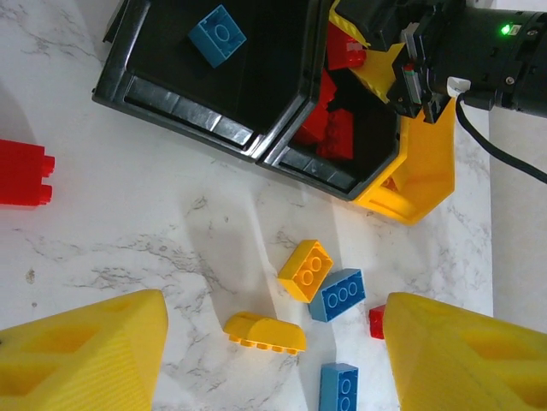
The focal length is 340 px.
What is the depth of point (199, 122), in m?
0.228
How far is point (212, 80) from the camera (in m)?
0.273
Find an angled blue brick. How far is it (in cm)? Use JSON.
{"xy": [338, 377], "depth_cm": 31.2}
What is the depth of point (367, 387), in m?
0.373
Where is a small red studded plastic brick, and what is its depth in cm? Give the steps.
Pixel: (26, 164)
Endpoints: (27, 144), (27, 205)
Span in pixels = 205 - 144 = 61 px
Actual span ≈ 3.1 cm
Depth = focal length · actual span / span in pixels = 340 · 3.1 / 61 = 17.3 cm
